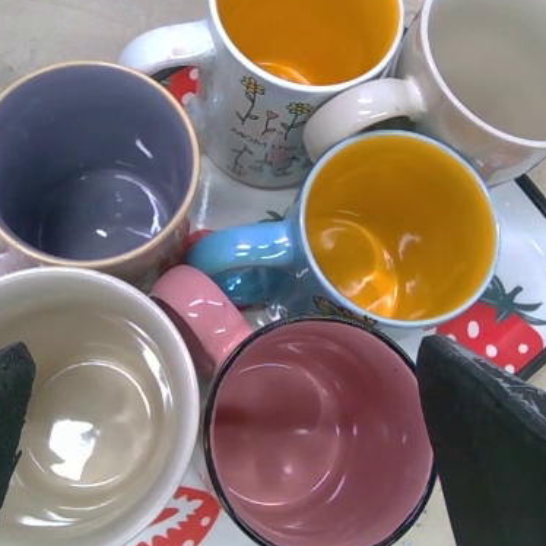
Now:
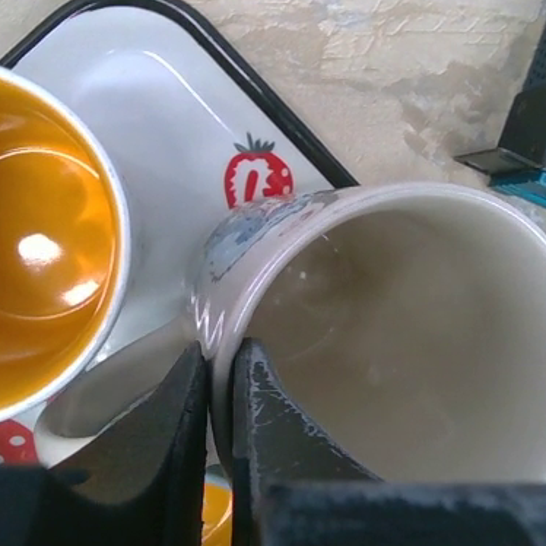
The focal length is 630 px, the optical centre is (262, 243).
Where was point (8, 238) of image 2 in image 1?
hidden
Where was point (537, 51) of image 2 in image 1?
out of view
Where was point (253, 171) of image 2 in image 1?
hidden
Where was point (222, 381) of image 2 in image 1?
on the gripper
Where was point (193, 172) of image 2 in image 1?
hidden
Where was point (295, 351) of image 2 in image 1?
hidden
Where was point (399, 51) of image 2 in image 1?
hidden
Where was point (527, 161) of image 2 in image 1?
out of view
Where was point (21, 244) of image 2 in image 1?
hidden
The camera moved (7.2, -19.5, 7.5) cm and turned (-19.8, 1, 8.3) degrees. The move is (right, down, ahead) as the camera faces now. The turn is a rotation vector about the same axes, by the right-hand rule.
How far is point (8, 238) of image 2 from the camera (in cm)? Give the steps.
Match in image 1: hidden, so can't triangulate
Estimated depth ~ 25.3 cm
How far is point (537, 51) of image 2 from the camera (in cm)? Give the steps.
Match in image 1: out of view, so can't triangulate
Estimated depth ~ 29.4 cm
